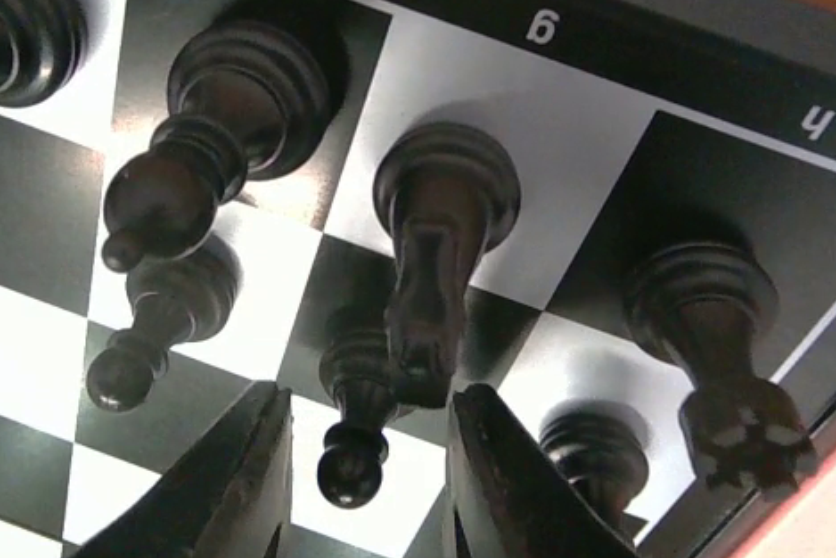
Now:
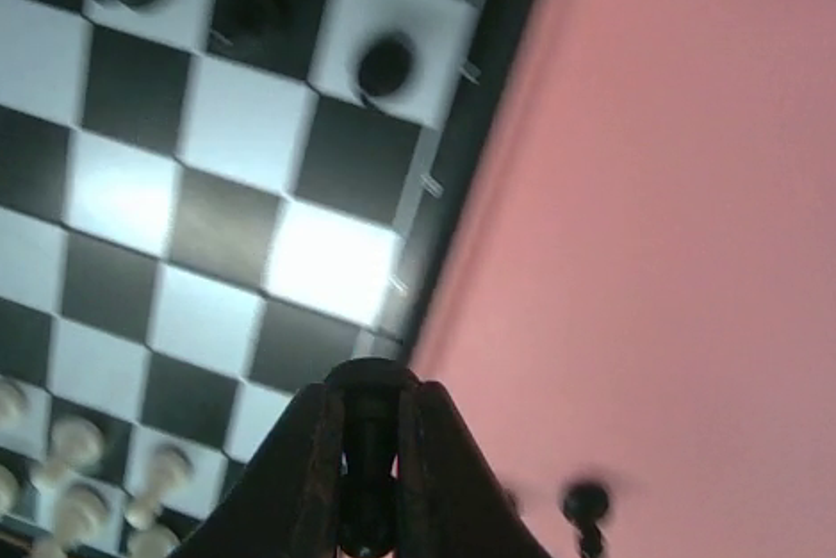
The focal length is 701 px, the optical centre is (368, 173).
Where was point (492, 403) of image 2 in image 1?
out of view
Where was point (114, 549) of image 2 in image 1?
out of view
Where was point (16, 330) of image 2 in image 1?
out of view
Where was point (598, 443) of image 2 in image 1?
out of view
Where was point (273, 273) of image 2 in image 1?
out of view
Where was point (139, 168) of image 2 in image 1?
hidden
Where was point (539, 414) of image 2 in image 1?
out of view
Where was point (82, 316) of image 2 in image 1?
out of view
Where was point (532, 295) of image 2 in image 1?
out of view
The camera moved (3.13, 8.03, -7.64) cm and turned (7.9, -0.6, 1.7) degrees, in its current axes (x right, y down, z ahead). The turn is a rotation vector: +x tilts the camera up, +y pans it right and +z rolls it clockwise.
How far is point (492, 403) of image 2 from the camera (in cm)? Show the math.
Match in image 1: out of view, so can't triangulate
Depth by eye ≈ 21.6 cm
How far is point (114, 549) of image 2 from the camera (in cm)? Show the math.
Match in image 1: out of view, so can't triangulate
Depth by eye ≈ 25.2 cm
